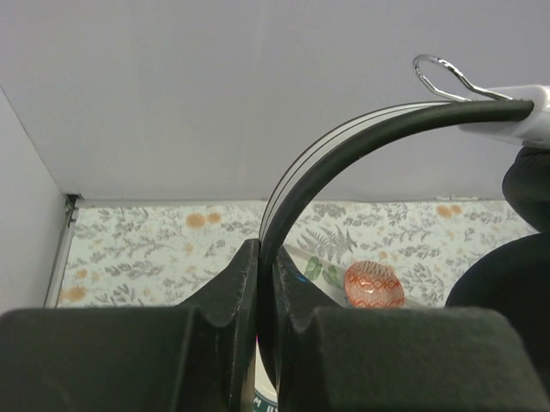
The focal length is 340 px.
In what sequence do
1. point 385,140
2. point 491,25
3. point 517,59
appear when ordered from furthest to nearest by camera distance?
point 517,59
point 491,25
point 385,140

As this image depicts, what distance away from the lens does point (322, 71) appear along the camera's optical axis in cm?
55.6

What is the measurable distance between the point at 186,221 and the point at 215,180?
0.11m

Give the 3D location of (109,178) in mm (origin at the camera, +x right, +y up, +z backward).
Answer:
(-326, 64, -689)

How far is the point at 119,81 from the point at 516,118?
544 millimetres

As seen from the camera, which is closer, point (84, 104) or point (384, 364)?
point (384, 364)

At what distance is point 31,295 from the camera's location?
1.843ft

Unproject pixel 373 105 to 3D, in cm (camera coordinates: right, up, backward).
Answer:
(19.6, 19.4, -62.5)

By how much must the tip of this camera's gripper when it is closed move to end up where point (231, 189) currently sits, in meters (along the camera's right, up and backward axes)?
(-0.082, 0.063, -0.617)

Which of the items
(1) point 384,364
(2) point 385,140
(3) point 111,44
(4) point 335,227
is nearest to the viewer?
(1) point 384,364

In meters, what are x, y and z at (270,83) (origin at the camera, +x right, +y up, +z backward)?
(0.003, 0.210, -0.563)

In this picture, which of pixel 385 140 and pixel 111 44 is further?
pixel 111 44

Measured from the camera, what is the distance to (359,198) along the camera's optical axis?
832mm

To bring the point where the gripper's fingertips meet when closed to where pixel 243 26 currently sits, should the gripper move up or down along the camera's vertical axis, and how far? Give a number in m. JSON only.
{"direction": "up", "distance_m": 0.281}

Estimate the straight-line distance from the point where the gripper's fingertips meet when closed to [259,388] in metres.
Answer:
0.47

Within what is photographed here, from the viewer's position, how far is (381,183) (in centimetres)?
80.9

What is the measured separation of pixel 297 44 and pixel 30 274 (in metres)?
0.58

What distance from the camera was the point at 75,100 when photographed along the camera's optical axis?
0.54m

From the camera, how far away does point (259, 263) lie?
0.12 m

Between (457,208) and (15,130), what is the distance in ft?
3.15

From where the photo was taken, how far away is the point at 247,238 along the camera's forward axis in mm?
715

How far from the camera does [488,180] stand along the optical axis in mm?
849

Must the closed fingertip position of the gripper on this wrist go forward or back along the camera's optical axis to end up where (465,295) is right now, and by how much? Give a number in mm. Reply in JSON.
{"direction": "forward", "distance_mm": 32}

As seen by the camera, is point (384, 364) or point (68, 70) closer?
point (384, 364)

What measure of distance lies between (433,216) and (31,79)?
2.824 ft

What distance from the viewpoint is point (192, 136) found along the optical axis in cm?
63.1

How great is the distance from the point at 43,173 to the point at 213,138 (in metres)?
0.33
